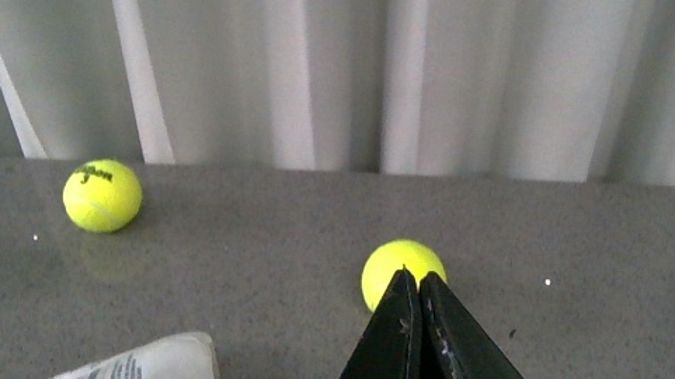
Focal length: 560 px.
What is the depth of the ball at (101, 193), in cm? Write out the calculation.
True size ≈ 6.7 cm
Opposite edges: (86, 163), (118, 227)
Size in pixels = √((118 - 86)² + (227 - 163)²) = 72 px
Depth = focal length × true size / size in pixels = 560 × 6.7 / 72 = 52.1 cm
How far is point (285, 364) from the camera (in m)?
0.420
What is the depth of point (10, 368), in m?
0.410
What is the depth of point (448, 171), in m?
0.663
